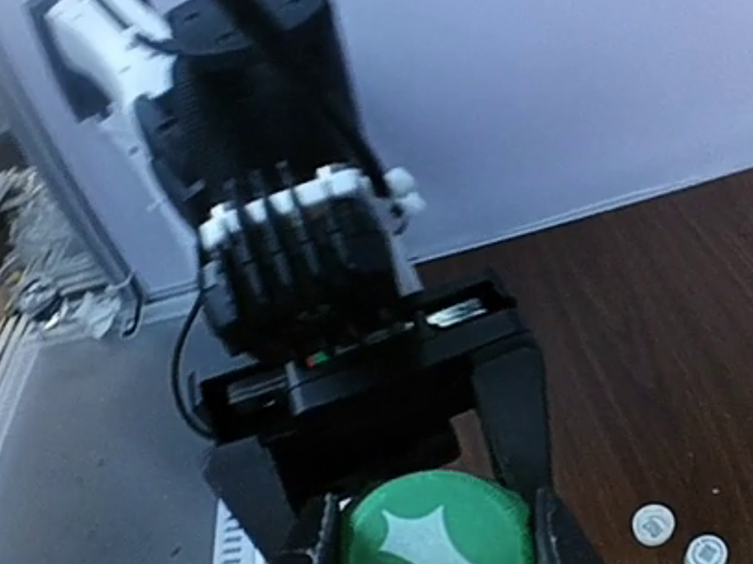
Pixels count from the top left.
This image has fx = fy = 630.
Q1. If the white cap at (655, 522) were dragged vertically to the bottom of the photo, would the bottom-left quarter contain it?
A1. no

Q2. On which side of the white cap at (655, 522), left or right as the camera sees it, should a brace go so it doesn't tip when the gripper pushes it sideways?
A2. right

